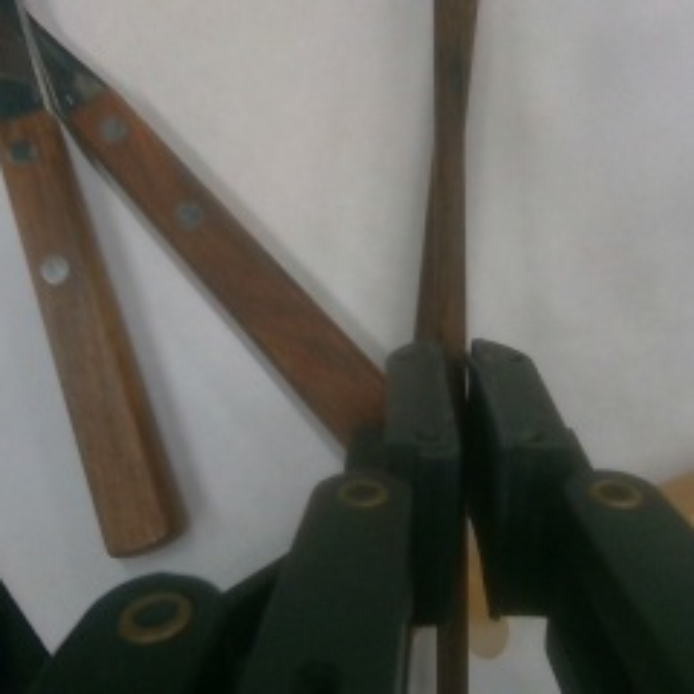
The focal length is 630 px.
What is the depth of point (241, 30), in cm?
15.1
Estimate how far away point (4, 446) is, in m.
0.137
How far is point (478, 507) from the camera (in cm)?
8.3
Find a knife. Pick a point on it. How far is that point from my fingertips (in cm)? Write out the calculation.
Where the fingertips would meet: pixel (448, 384), depth: about 11.2 cm
Knife: pixel (91, 345), depth: about 13.0 cm
Forward = object depth - fingertip depth = 13.0 - 11.2 = 1.8 cm
Right of the fingertips: about -7.3 cm
Down from the fingertips: about -0.7 cm
Total distance = sqrt(forward^2 + right^2 + down^2) = sqrt(1.8^2 + (-7.3)^2 + (-0.7)^2) = 7.6 cm
